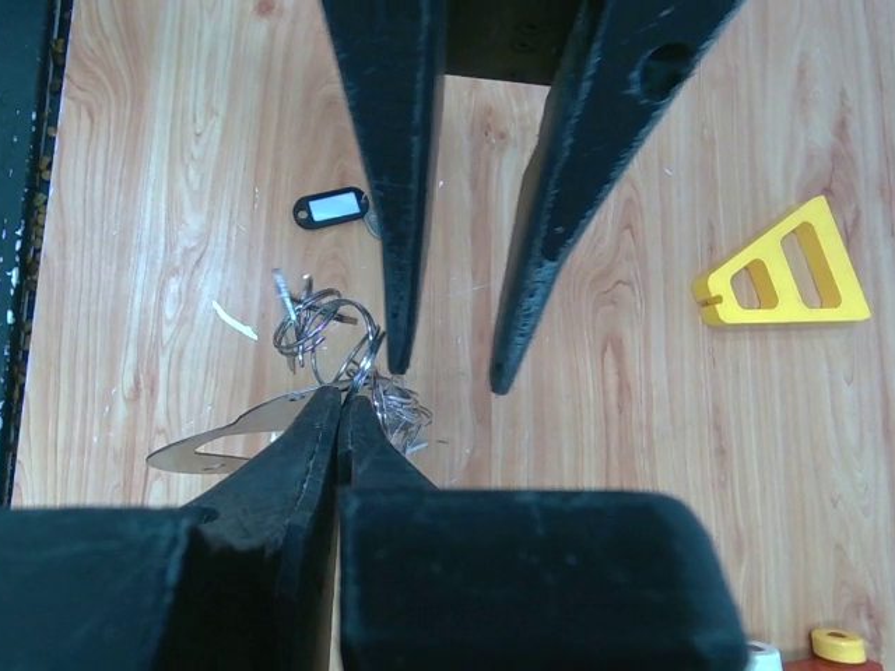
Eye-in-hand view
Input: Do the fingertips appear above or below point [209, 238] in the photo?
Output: Below
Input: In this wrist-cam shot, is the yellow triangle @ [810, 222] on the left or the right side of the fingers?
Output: Right
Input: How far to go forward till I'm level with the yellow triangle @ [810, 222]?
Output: Roughly 0.258 m
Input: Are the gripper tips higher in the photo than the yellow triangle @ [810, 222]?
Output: No
